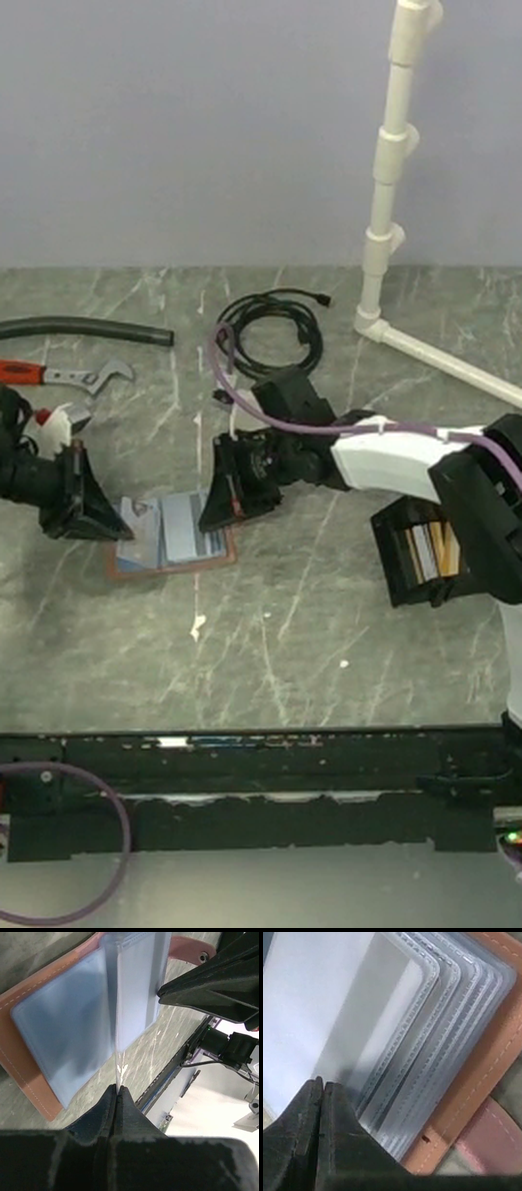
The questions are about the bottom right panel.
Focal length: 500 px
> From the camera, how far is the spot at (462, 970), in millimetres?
About 118mm from the camera.
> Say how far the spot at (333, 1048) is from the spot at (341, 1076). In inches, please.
0.3in or so.
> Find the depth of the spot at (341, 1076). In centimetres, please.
14.9cm from the camera.
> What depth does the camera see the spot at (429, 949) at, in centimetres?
Approximately 12.0cm.
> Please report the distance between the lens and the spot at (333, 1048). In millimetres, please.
Close to 148mm.
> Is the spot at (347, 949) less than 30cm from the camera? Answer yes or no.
Yes
